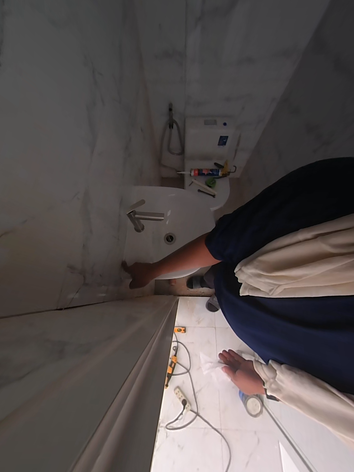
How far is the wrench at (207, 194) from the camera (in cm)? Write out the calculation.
Edges: (197, 190), (215, 196)
Physical size across the view ≈ 14.3 cm
Apparent size = √((215 - 197)² + (196 - 190)²) = 19 px
Focal length ≈ 160 px
Depth = focal length × physical size / apparent size = 160 × 14.3 / 19 = 120.4 cm
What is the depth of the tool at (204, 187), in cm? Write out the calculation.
Edges: (192, 180), (216, 194)
Physical size across the view ≈ 21.0 cm
Apparent size = √((216 - 192)² + (194 - 180)²) = 28 px
Depth = focal length × physical size / apparent size = 160 × 21.0 / 28 = 120.0 cm
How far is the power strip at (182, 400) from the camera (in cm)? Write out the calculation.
Edges: (175, 387), (189, 410)
Physical size across the view ≈ 19.2 cm
Apparent size = √((189 - 175)² + (410 - 387)²) = 27 px
Depth = focal length × physical size / apparent size = 160 × 19.2 / 27 = 113.8 cm
